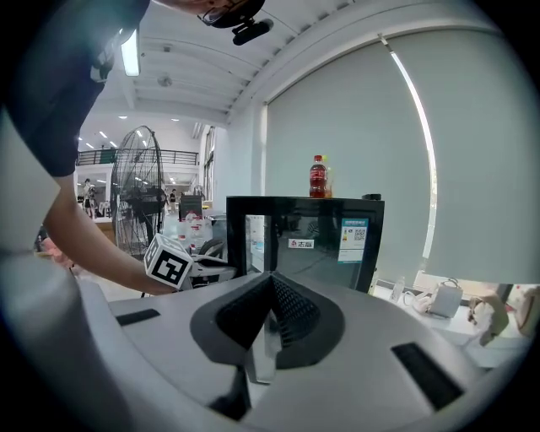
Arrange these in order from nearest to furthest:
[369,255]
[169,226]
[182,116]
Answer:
1. [369,255]
2. [182,116]
3. [169,226]

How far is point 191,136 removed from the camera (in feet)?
19.34

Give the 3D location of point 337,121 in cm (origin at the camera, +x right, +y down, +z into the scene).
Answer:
(57.6, -78.9, 91.3)

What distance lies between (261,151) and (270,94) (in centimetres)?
92.0

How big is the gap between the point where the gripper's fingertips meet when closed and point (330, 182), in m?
0.51

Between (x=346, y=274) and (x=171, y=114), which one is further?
(x=171, y=114)

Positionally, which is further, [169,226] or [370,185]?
[169,226]

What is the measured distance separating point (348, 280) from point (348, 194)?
828mm

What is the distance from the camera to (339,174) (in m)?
0.97

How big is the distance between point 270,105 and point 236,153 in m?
0.96

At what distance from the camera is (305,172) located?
1244 millimetres

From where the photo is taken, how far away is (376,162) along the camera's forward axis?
2.399 ft

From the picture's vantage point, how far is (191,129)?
5.82 meters

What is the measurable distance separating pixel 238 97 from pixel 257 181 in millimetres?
1741

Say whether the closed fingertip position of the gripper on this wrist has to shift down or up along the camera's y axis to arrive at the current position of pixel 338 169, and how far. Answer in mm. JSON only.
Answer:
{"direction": "up", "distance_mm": 402}

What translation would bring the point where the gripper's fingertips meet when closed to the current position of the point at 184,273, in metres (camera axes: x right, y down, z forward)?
(-0.150, 0.060, 0.080)

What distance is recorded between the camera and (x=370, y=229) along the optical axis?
0.26 m

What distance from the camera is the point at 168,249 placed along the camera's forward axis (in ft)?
0.57

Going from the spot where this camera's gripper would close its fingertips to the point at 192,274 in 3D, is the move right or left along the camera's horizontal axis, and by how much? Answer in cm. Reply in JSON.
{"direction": "left", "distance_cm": 15.0}

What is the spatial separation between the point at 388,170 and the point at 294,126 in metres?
1.09

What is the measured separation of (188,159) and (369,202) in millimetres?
8276

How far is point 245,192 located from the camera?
185.5 cm

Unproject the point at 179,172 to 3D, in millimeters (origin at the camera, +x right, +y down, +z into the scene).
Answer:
(-5123, -2097, 5948)

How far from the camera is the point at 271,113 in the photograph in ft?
5.34

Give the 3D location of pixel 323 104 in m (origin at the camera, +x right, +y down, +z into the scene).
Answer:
(0.504, -1.050, 0.988)

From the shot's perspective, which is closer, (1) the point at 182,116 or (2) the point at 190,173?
(1) the point at 182,116

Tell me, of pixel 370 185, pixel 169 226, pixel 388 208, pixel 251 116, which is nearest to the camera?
pixel 388 208
